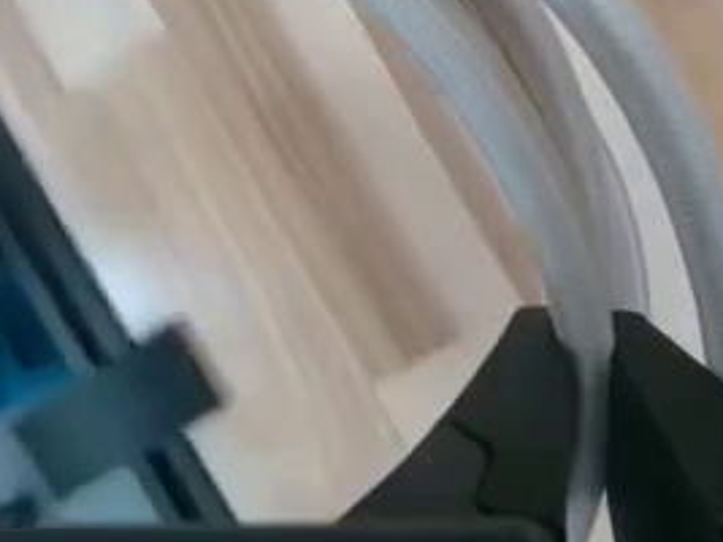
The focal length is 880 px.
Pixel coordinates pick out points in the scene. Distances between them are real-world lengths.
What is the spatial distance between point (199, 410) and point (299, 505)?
0.040 m

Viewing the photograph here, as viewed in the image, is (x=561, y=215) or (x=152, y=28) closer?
(x=561, y=215)

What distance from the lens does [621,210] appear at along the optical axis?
0.099m

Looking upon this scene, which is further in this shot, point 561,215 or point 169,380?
point 169,380

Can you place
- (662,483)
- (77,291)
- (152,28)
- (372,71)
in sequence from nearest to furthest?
(662,483) < (372,71) < (152,28) < (77,291)

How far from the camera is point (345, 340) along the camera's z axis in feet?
0.811

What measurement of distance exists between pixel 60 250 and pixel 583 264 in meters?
0.213

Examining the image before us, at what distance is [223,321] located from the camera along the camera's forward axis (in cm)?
26.1

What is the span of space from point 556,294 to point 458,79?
2.4 centimetres

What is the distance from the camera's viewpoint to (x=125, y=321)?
275 millimetres

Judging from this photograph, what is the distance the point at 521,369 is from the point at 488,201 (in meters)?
0.135

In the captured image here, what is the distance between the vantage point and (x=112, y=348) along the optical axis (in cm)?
27.2

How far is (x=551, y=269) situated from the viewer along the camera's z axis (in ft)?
0.297

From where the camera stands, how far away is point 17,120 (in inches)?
10.67

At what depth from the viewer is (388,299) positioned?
0.780 ft

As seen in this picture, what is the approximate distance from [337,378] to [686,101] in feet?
0.577

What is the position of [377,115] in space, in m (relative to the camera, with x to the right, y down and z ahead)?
(0.005, -0.039, 0.223)

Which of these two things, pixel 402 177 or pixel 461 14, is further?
pixel 402 177

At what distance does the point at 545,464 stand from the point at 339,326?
0.179m

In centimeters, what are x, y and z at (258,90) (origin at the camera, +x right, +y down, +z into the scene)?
(-2.6, -4.7, 23.6)

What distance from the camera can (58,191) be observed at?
272 mm

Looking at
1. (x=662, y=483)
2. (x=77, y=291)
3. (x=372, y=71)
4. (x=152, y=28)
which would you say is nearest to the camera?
(x=662, y=483)

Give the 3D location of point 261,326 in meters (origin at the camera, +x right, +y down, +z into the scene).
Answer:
(-0.027, 0.015, 0.257)
